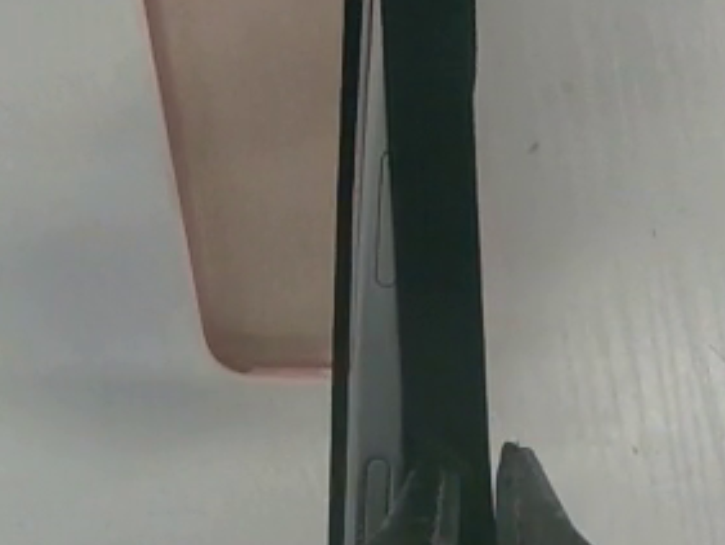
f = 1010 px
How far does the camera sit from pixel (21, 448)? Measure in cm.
31.1 cm

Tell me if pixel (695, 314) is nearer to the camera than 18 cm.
nope

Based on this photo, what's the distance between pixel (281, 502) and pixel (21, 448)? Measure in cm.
8.2 cm

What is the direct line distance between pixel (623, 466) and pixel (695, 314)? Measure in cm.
4.6 cm

